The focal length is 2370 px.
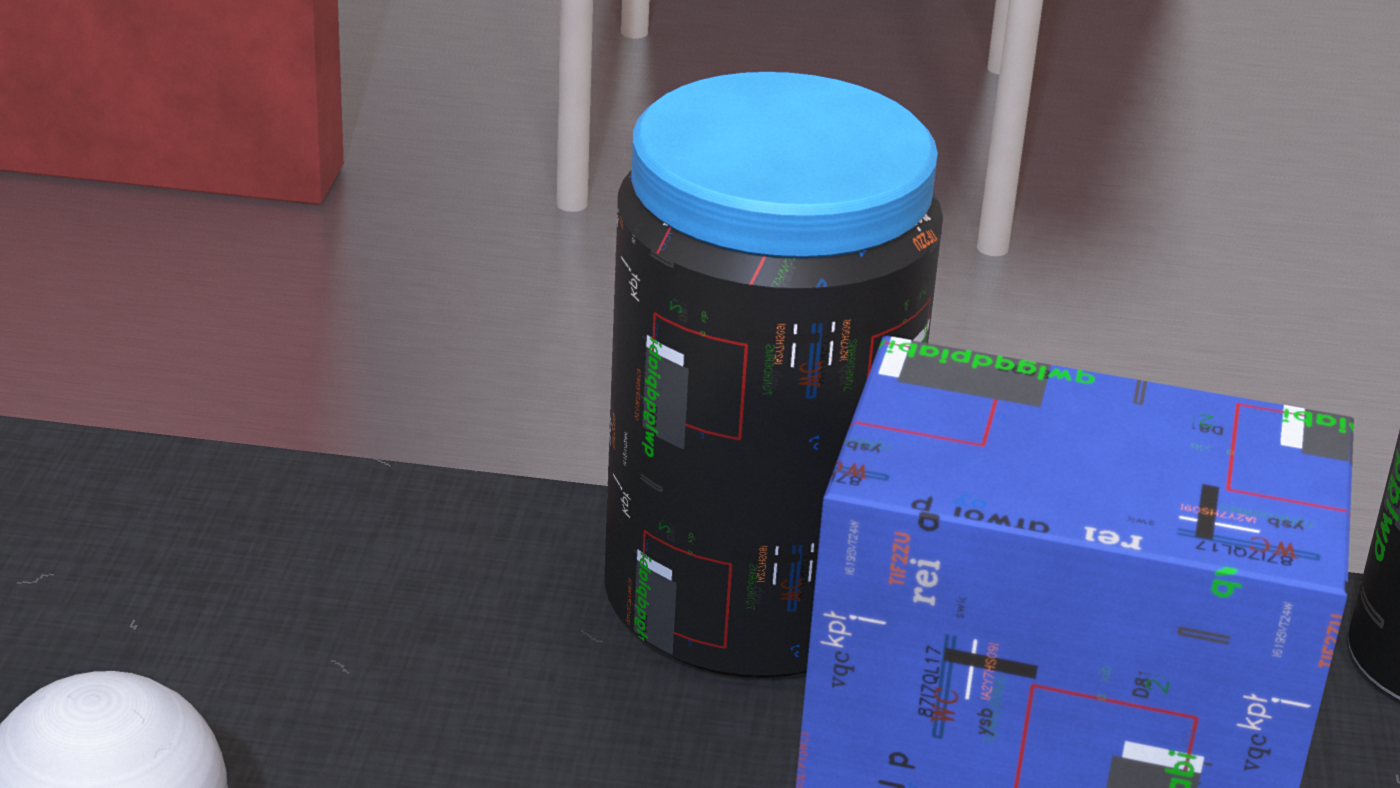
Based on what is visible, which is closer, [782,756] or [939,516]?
[939,516]

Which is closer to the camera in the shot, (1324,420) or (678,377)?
(1324,420)

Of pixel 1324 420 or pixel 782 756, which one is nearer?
pixel 1324 420

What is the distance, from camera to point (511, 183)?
2.173m

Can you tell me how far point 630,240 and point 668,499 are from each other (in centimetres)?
7.0

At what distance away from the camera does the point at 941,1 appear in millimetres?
2570

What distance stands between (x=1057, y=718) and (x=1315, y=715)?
0.047 metres

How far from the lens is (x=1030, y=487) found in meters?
0.435

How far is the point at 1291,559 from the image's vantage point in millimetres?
420

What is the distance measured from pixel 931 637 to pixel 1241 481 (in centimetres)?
6.4

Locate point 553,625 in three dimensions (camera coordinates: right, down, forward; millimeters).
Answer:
(-41, 64, 657)

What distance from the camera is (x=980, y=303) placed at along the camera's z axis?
203.3 cm

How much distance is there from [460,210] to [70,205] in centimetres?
34.3

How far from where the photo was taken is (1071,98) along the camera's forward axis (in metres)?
2.383

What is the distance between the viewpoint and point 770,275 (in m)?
0.570

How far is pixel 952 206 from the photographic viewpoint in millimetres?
2178

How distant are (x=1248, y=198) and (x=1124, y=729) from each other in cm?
184.8

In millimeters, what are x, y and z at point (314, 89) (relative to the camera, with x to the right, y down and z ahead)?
(-334, -263, 2054)

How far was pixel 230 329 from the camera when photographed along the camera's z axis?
193.8cm

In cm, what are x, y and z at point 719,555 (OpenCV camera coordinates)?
(0.5, 4.2, 61.5)

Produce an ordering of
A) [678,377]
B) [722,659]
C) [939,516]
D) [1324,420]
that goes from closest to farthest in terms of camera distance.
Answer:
[939,516]
[1324,420]
[678,377]
[722,659]

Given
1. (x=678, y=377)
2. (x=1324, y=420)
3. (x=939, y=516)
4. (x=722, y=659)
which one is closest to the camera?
(x=939, y=516)

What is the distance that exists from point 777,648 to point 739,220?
12.7cm
